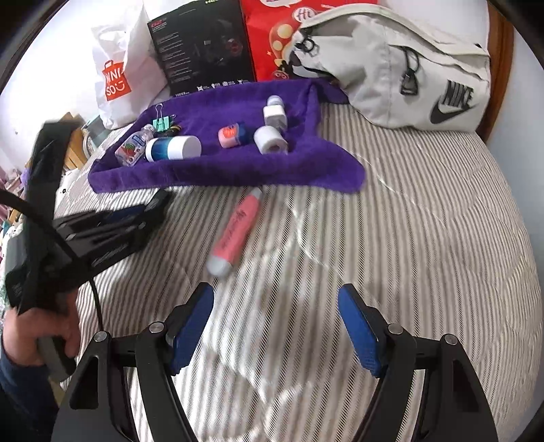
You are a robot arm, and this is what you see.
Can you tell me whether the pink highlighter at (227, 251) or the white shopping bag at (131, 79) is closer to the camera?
the pink highlighter
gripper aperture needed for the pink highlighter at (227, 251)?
1.9 centimetres
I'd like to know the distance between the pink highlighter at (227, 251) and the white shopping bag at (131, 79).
45.6 centimetres
